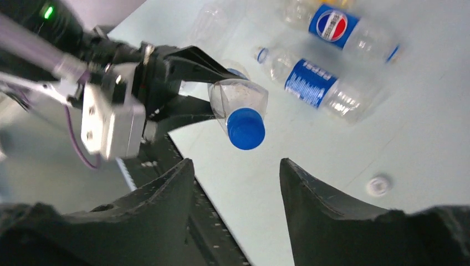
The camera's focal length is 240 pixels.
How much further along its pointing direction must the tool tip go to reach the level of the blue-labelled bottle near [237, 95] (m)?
0.087 meters.
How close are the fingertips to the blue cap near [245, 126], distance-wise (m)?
0.044 meters.
